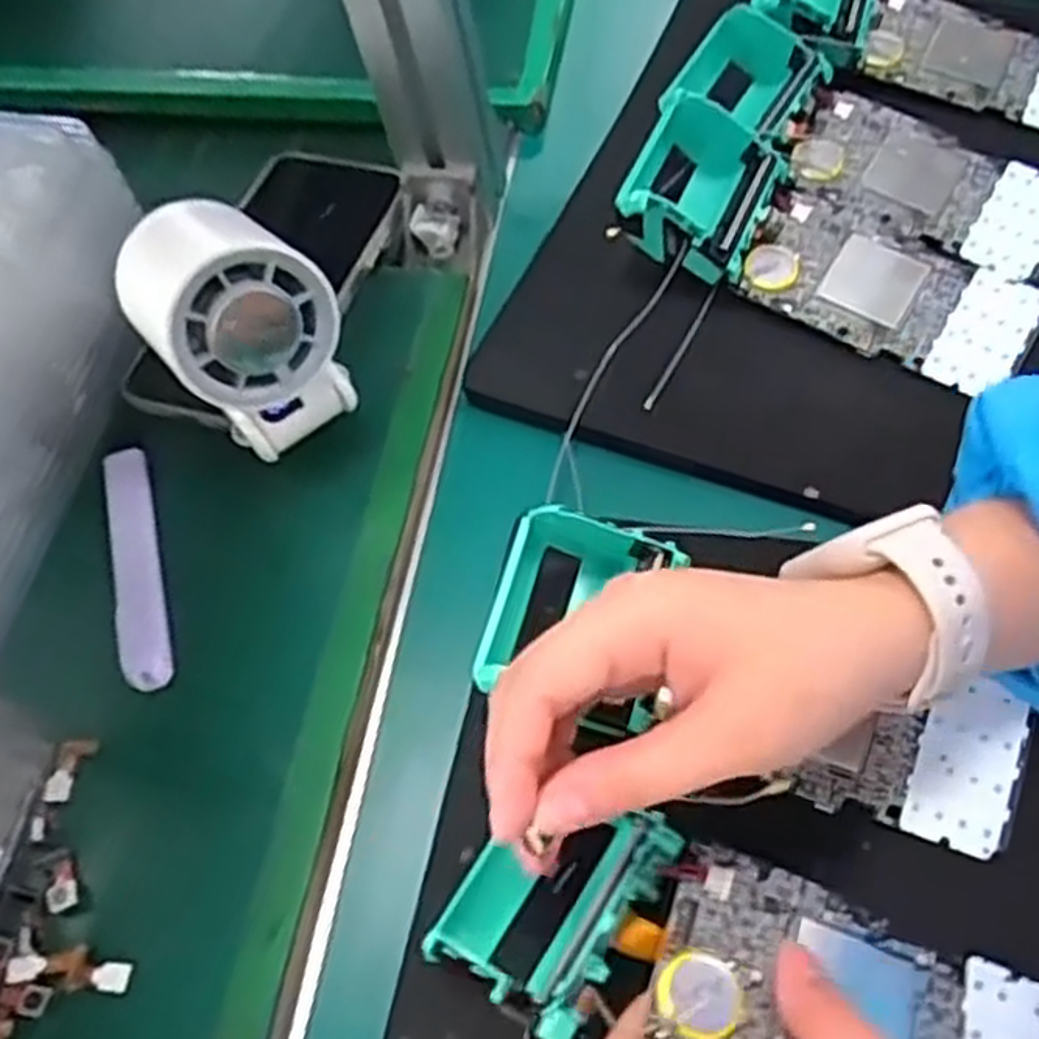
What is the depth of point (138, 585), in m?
0.389
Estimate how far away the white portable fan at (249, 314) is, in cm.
38.8
